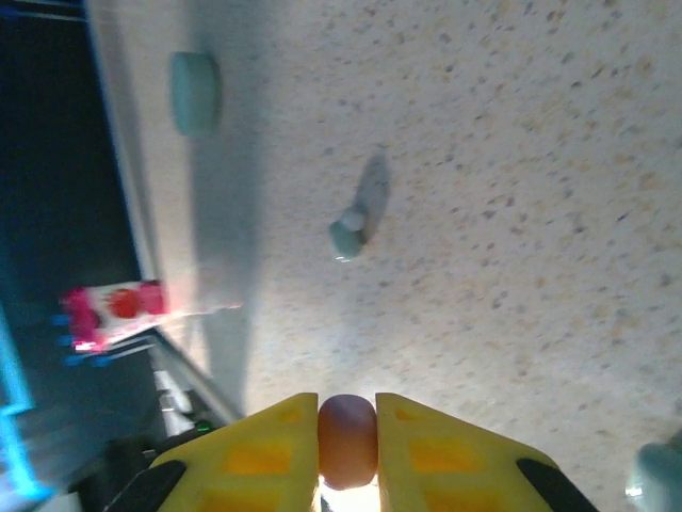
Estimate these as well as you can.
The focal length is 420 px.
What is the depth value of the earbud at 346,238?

204 mm

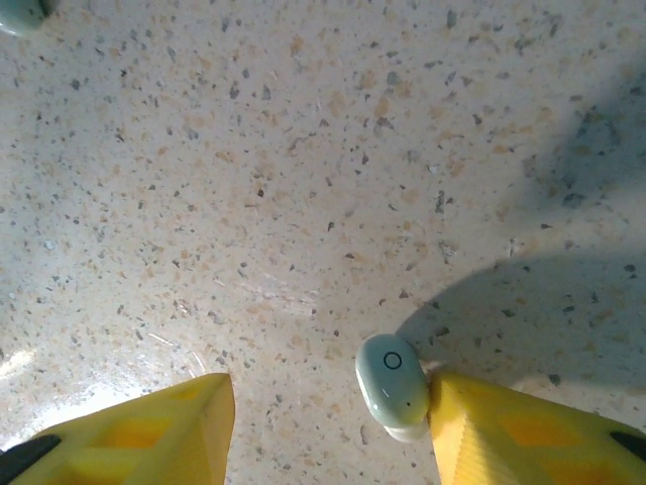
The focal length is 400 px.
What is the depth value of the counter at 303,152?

100 mm

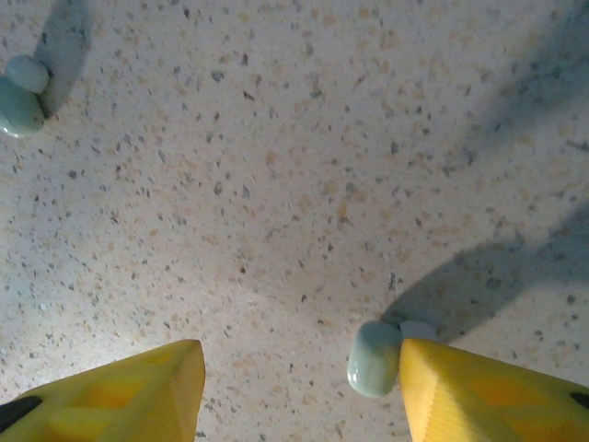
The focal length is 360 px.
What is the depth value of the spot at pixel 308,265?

110 mm

